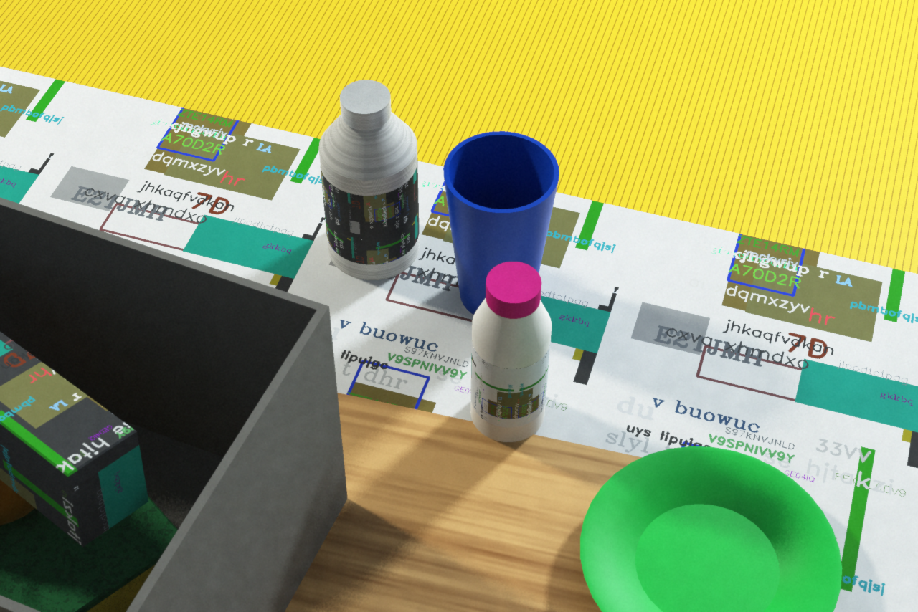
Q1. What's the z-distance of the bottle near (370, 185) from the camera (cm)? Answer in JSON.
A1. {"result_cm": 90.1}

Q2. How far back from the lens is the plate near (708, 538) (cm)? Answer in JSON.
A2. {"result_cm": 83.6}

Q3. Let me know whether the spot at (333, 469) is farther from the camera than 110 centimeters. Answer in JSON.
A3. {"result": false}

Q4. What's the camera depth reading for the cup near (498, 185) (cm)? Answer in JSON.
A4. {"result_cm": 92.4}

Q5. 100 centimeters: is the spot at (779, 79) farther than that from the camera? Answer in JSON.
A5. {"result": true}

Q6. I need to know: is the spot at (363, 119) nearer the camera than the spot at (645, 56) is? Answer in JSON.
A6. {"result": true}

